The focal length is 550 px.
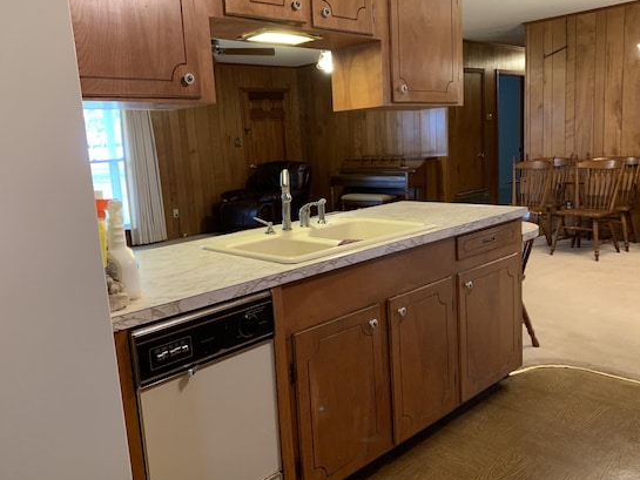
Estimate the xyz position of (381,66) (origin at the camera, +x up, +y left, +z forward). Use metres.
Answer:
(0.73, -0.26, 2.32)

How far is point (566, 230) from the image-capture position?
6.02 metres

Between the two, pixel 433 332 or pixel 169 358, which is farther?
pixel 433 332

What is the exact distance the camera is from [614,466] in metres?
2.04

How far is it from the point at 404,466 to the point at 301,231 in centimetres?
101

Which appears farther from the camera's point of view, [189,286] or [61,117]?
[189,286]

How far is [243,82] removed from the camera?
771 cm

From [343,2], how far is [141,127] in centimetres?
503

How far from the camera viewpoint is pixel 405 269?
205 cm

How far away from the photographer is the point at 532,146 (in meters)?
6.39

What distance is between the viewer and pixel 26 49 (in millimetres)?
958

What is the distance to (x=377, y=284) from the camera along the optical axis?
195cm

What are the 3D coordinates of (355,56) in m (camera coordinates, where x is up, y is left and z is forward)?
(0.80, -0.15, 2.40)

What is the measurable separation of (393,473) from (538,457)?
1.85ft

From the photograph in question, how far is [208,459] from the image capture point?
4.94 feet

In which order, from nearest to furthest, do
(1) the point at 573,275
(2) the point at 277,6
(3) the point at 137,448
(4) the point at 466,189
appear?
(3) the point at 137,448, (2) the point at 277,6, (1) the point at 573,275, (4) the point at 466,189

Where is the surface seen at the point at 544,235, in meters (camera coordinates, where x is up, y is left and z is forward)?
(0.06, -2.61, 6.45)

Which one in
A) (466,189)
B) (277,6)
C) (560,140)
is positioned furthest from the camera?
(466,189)

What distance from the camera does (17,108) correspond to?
3.13 feet

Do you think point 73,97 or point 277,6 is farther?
point 277,6

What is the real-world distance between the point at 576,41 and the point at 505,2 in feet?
3.88

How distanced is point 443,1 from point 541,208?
12.2ft

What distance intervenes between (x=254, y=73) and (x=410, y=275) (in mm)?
6402
